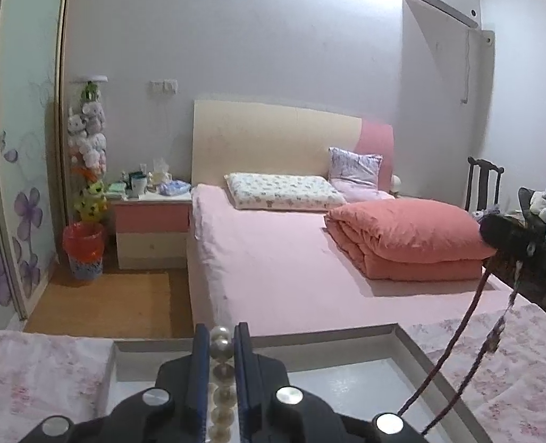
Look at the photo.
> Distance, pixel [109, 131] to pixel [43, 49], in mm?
719 millimeters.
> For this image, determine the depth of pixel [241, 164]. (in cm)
209.8 centimeters.
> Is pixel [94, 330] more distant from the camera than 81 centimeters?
Yes.
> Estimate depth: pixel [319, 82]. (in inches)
84.1 inches.
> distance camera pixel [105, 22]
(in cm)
161.1 centimeters.
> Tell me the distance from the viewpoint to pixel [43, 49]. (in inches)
52.0 inches.
